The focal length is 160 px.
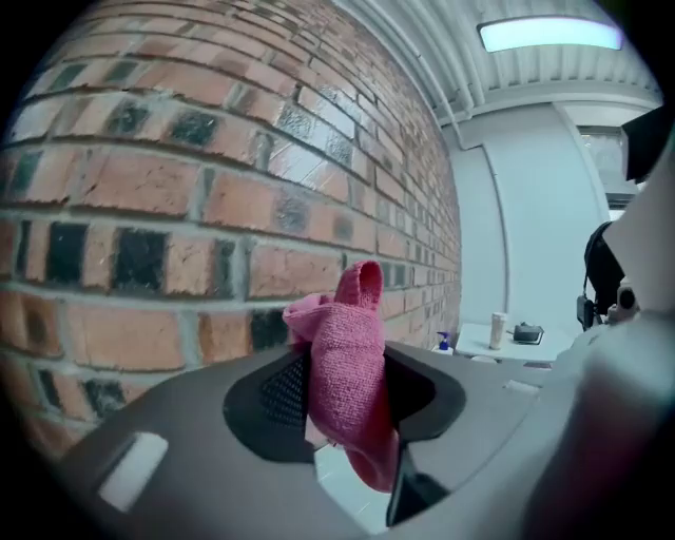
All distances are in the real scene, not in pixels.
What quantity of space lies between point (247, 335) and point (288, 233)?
0.108m

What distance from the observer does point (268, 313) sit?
14.5cm

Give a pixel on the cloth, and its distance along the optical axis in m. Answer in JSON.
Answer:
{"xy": [349, 363], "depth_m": 0.065}

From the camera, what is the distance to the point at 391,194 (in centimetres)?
30.6

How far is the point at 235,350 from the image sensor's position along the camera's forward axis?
121mm

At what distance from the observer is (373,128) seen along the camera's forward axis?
27.0 cm

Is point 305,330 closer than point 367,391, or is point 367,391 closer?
point 367,391

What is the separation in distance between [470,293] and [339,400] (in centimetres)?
144.5

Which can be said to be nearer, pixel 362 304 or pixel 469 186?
pixel 362 304

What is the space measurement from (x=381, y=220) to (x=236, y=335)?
27.1 cm

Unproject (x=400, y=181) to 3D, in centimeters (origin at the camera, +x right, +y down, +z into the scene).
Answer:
(14.5, -20.3, 33.9)

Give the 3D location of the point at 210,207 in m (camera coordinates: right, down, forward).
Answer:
(-0.108, -0.050, 0.107)

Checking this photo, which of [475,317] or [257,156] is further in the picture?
[475,317]

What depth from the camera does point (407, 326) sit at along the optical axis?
36.9 cm

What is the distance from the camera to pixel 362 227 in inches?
9.43

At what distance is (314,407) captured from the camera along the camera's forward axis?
67 mm

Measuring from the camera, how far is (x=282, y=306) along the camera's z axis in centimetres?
15.5

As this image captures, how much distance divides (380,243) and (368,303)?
209mm
